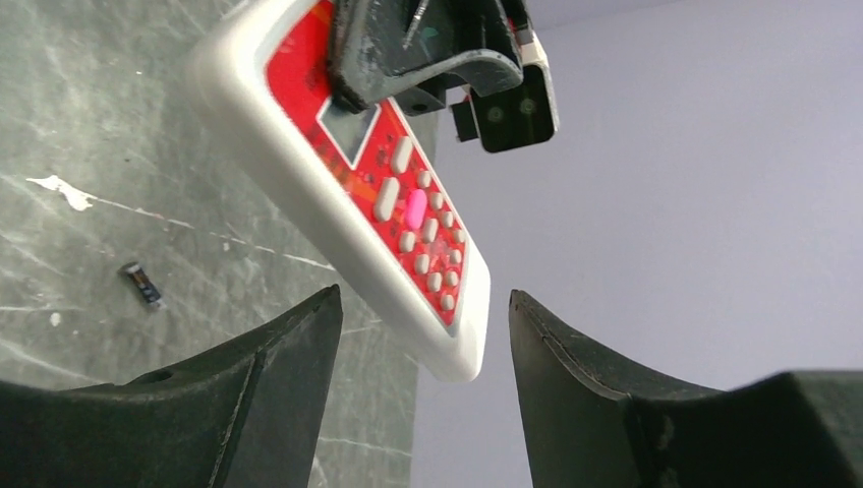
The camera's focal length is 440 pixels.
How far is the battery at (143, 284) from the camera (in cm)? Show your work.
True size ≈ 4.1 cm
Edges: (128, 264), (161, 308)
Size in pixels = √((161 - 128)² + (308 - 264)²) = 55 px
Distance from the camera = focal length · true size / size in pixels = 440 · 4.1 / 55 = 32.8 cm
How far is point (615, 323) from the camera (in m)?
0.687
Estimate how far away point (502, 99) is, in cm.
23.7
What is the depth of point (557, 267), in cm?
74.3
